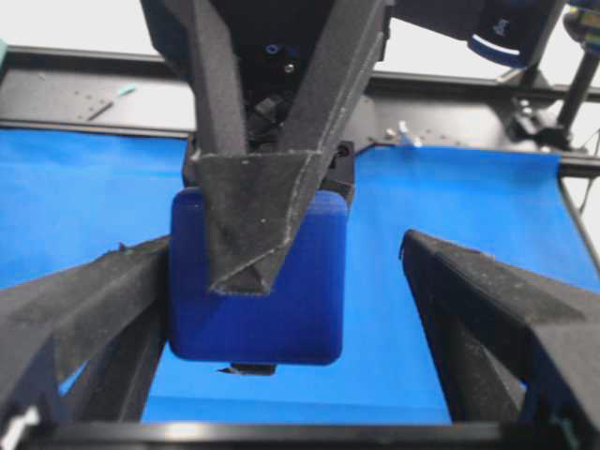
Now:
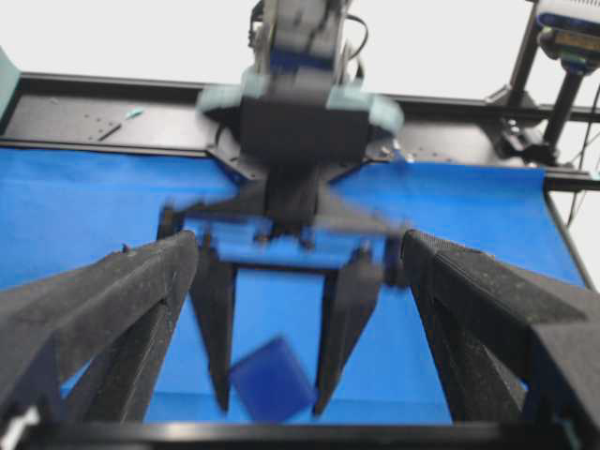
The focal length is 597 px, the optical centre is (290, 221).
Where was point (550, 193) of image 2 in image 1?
[564, 179]
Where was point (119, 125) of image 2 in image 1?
[111, 102]
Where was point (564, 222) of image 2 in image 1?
[578, 209]
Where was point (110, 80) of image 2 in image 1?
[101, 54]
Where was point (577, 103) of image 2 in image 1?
[593, 84]
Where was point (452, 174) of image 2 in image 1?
[461, 159]
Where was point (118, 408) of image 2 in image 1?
on the gripper
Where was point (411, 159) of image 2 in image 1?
[418, 143]
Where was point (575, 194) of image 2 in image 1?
[590, 180]
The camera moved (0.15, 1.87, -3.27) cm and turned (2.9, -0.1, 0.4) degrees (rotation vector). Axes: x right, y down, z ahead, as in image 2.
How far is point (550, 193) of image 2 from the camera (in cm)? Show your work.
In image 1: (564, 179)
Lens distortion: small
With the camera's turn undone = (564, 179) rotated by (-2.9, 0.1, -0.4) degrees = (564, 207)
Shift in x = 564 - 550 = 14 px
Pixels from centre = 564 - 290 = 274 px
Depth = (focal length × move right - pixels from centre × move ahead) / shift = (597 × 0.15 - 274 × (-3.27)) / 14 = (89.55 - (-895.98)) / 14 = 985.53 / 14 = 70.4 cm
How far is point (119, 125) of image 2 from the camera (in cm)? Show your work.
In image 1: (111, 102)
Lens distortion: small
With the camera's turn undone = (111, 102) rotated by (-2.9, 0.1, -0.4) degrees = (113, 134)
Shift in y = 134 - 125 = 9 px, too small to triangulate
Depth by eye ≈ 77.9 cm
